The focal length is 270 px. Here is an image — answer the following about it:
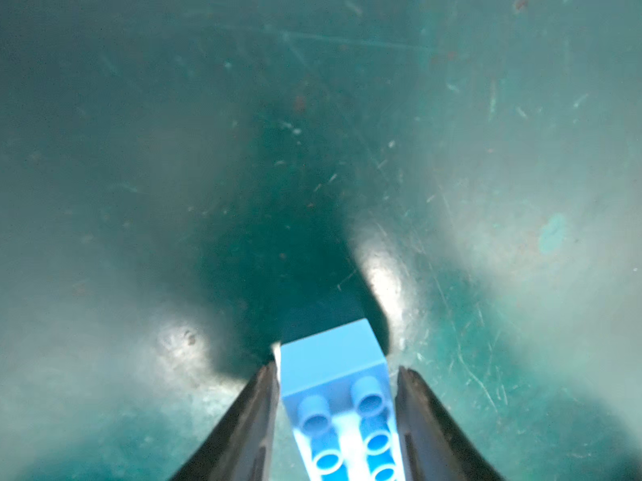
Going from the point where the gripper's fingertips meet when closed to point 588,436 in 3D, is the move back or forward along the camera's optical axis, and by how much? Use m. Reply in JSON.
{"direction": "forward", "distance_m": 0.052}

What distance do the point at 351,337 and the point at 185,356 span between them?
55 millimetres

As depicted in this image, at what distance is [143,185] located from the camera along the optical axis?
73 mm

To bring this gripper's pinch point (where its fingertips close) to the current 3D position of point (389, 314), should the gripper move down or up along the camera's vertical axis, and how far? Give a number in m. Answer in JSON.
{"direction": "up", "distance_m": 0.023}

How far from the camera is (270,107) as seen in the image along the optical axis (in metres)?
0.071

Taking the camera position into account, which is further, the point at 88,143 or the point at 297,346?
the point at 297,346

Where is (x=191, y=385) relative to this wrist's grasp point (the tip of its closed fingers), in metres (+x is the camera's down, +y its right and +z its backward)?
(-0.002, -0.051, 0.000)

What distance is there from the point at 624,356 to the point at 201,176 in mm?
208

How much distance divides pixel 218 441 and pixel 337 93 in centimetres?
9.0

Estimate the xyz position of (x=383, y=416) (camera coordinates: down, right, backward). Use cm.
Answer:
(5.1, 2.0, -8.4)

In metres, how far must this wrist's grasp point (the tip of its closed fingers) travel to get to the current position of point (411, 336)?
0.033

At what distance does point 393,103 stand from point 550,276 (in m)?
0.094

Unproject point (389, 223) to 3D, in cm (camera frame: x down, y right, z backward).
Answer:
(-0.5, 2.3, -8.6)

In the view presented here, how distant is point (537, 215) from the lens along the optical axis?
93 millimetres

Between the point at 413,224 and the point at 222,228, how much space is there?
0.060 meters

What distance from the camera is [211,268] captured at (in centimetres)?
8.4

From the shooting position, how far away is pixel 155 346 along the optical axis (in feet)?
0.294

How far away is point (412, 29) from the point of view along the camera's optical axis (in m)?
0.069

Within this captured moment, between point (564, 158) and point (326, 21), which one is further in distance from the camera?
point (564, 158)

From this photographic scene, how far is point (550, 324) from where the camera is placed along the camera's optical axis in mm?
113

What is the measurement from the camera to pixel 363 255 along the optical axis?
89mm

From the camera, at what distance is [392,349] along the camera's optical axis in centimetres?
10.4

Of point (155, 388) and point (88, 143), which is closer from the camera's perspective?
point (88, 143)

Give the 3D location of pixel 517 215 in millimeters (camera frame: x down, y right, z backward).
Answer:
(-9, 71, -92)

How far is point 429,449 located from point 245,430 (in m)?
0.049
